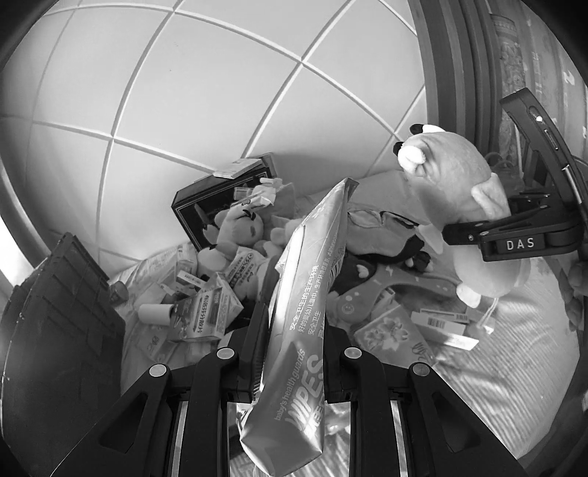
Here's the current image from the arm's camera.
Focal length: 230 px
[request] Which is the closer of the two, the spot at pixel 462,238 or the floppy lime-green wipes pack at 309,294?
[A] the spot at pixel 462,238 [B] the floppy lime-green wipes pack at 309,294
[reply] B
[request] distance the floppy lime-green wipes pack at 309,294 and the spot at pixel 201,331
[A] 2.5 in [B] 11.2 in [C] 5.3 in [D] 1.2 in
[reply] B
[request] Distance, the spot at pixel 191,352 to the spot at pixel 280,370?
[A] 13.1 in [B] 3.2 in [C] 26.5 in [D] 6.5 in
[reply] A
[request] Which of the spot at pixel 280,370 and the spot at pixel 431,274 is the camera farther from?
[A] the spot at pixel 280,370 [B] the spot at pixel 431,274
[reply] B
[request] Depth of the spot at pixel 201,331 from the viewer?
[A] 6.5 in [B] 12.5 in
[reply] B
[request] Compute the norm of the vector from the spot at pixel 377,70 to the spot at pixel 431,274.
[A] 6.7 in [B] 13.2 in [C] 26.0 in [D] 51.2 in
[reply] C
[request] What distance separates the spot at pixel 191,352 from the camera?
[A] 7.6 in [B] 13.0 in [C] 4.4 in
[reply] B
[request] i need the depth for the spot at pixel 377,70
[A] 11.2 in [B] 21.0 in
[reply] B
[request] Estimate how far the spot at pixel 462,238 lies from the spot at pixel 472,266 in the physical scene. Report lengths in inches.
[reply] 1.1 in.
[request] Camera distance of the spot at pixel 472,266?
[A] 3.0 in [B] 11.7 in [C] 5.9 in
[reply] C
